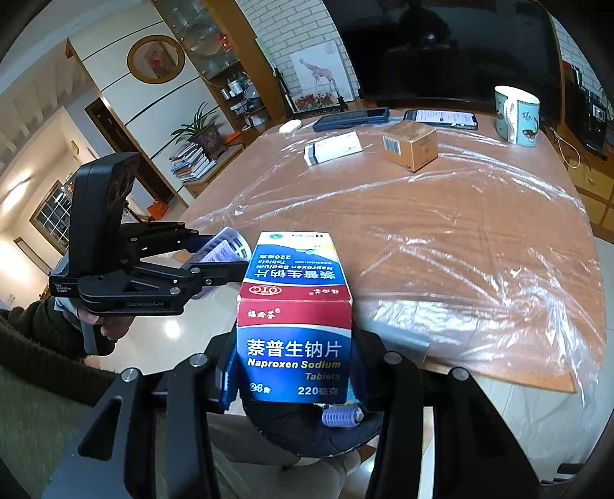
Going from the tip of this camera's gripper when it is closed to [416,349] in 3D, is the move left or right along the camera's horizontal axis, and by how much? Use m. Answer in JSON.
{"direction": "right", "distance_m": 0.082}

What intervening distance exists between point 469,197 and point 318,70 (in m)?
1.770

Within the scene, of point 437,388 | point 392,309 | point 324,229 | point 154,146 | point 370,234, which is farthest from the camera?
point 154,146

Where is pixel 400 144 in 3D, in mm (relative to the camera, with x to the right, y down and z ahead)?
(131, -141, 249)

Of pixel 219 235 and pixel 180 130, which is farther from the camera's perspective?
pixel 180 130

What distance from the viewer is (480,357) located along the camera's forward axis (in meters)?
0.123

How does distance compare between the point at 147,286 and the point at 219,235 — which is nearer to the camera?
the point at 147,286

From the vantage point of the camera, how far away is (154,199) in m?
2.925

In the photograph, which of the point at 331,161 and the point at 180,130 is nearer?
the point at 331,161

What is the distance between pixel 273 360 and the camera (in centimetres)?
8.6

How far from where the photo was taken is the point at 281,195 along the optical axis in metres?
0.348

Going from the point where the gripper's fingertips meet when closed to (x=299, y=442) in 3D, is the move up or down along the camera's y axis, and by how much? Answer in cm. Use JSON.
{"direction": "down", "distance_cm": 22.5}

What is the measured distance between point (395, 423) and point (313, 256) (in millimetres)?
88

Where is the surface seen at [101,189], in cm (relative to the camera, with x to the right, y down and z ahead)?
(-11.9, -4.2, 10.4)

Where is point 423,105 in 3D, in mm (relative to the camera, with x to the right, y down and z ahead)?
(739, -886, 1012)

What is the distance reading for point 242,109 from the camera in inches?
71.04

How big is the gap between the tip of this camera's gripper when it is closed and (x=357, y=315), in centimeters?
7.9

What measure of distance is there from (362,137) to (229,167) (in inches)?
12.61

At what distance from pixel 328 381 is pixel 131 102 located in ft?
6.868

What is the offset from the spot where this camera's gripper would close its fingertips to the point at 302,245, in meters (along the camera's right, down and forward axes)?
(0.003, -0.043, 0.002)

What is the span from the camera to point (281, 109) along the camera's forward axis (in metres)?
1.675

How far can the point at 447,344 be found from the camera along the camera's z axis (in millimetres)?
142

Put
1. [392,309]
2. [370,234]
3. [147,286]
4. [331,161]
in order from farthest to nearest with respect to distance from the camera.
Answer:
1. [331,161]
2. [370,234]
3. [392,309]
4. [147,286]

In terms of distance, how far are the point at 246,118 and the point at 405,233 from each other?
2166 millimetres

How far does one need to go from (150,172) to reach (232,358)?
3470mm

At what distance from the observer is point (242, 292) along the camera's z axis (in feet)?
0.304

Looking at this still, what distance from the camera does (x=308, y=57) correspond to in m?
1.299
